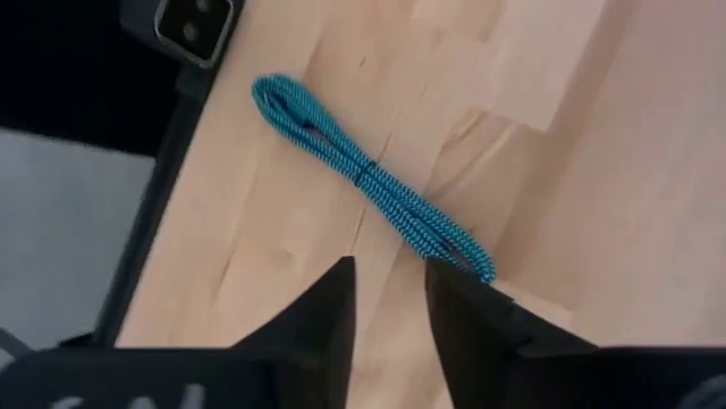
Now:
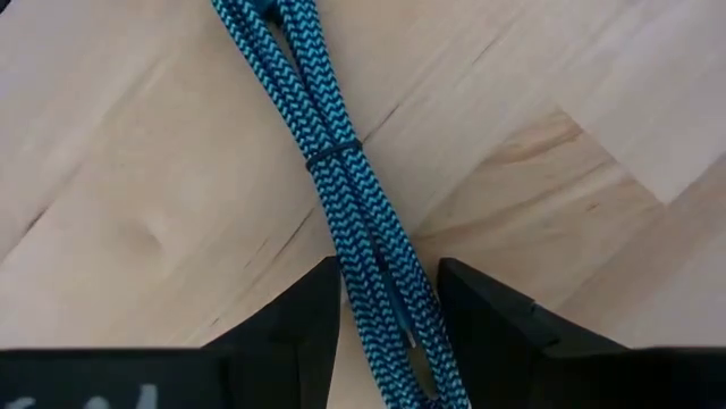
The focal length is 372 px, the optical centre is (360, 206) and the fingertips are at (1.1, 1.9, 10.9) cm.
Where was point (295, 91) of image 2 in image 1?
[334, 153]
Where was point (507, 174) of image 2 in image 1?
[457, 149]
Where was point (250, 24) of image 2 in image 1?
[300, 134]
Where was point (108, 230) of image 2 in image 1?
[264, 258]
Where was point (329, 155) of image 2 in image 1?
[362, 174]
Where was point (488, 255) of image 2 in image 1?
[462, 196]
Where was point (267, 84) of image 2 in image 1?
[320, 156]
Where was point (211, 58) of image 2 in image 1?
[285, 154]
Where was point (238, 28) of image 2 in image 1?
[297, 137]
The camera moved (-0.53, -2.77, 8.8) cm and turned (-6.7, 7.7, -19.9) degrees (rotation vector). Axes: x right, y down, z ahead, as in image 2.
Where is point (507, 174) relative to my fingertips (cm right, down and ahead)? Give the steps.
In image 1: (457, 149)
Lens distortion: small
With the camera's turn undone = (457, 149) rotated by (6.7, -7.7, 19.9) degrees = (428, 135)
Parallax in x = 428 - 507 = -79 px
Pixels from centre = 428 - 360 = 68 px
Depth = (focal length × move right - pixels from centre × move ahead) / parallax = (372 × (-0.53) - 68 × 8.8) / (-79) = (-197.16 - 598.4) / (-79) = -795.56 / (-79) = 10.1 cm
Right of the camera = (x - centre x) × depth / focal length = (507 - 360) × 10.1 / 372 = 4.0 cm
Down from the camera = (y - centre y) × depth / focal length = (174 - 206) × 10.1 / 372 = -0.9 cm
From the fingertips = (right, down, depth) - fingertips = (4.0, -0.9, 10.1) - (1.1, 1.9, 10.9) = (2.9, -2.8, -0.8) cm
Would closing now pinch that exact spot? no
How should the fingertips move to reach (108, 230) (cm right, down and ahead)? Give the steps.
In image 1: (264, 258)
Lens distortion: small
With the camera's turn undone = (264, 258) rotated by (6.7, -7.7, 19.9) degrees = (205, 170)
Parallax in x = 205 - 108 = 97 px
Pixels from centre = 205 - 360 = -155 px
Depth = (focal length × move right - pixels from centre × move ahead) / parallax = (372 × (-0.53) - (-155) × 8.8) / 97 = (-197.16 - (-1364)) / 97 = 1166.84 / 97 = 12.0 cm
Right of the camera = (x - centre x) × depth / focal length = (108 - 360) × 12.0 / 372 = -8.1 cm
Down from the camera = (y - centre y) × depth / focal length = (230 - 206) × 12.0 / 372 = 0.8 cm
From the fingertips = (right, down, depth) - fingertips = (-8.1, 0.8, 12.0) - (1.1, 1.9, 10.9) = (-9.2, -1.1, 1.1) cm
Would closing now pinch that exact spot? no
